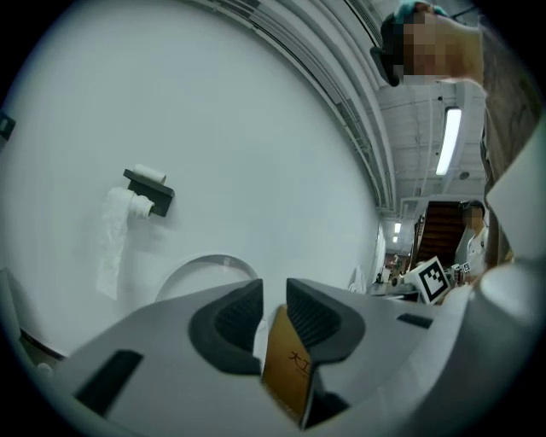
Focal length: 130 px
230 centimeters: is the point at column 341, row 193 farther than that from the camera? No
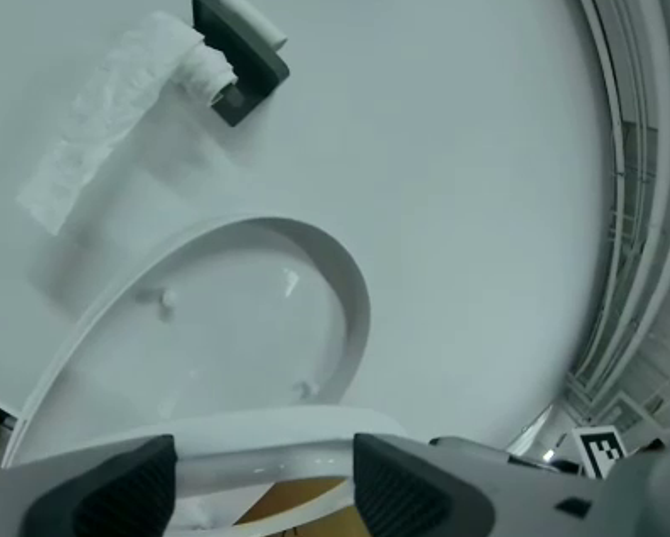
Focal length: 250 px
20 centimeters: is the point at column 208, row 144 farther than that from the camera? Yes
